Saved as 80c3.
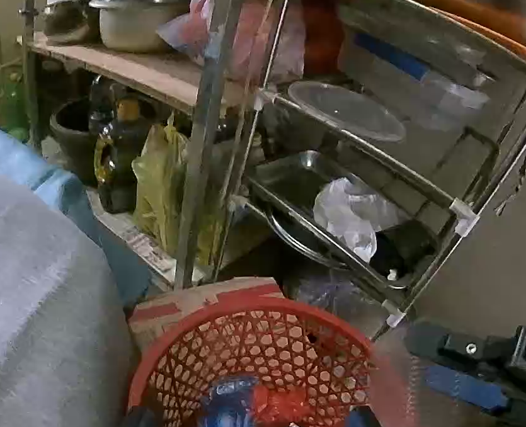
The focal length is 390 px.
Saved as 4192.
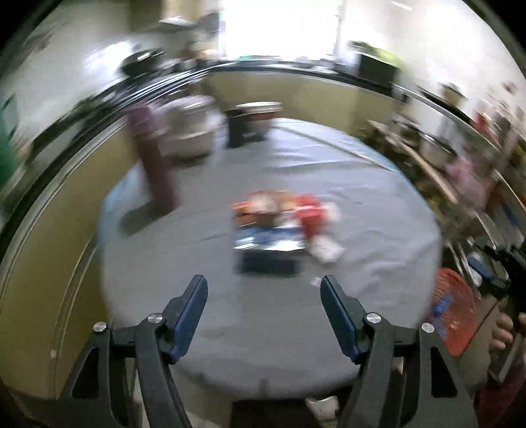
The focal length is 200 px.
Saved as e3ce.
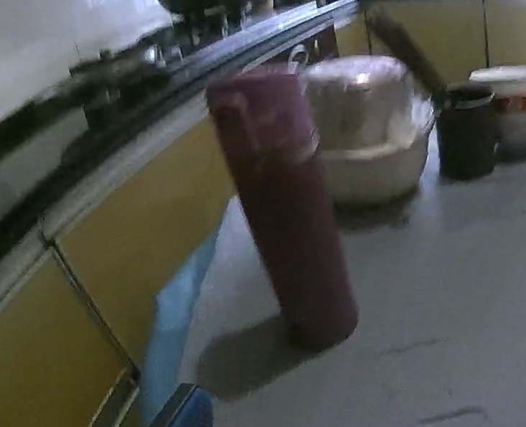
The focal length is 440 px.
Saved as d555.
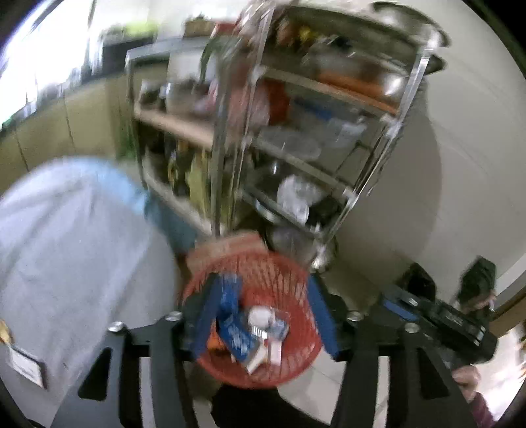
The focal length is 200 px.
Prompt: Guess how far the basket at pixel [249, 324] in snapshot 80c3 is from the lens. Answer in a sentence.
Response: Its depth is about 34.2 centimetres.

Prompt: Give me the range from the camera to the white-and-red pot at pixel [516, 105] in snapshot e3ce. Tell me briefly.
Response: 47.1 centimetres.

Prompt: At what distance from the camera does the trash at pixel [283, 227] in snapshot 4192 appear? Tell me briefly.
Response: 29.6 centimetres from the camera.

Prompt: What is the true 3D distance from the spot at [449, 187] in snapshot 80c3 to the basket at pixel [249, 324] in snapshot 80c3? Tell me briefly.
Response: Roughly 65.8 centimetres.

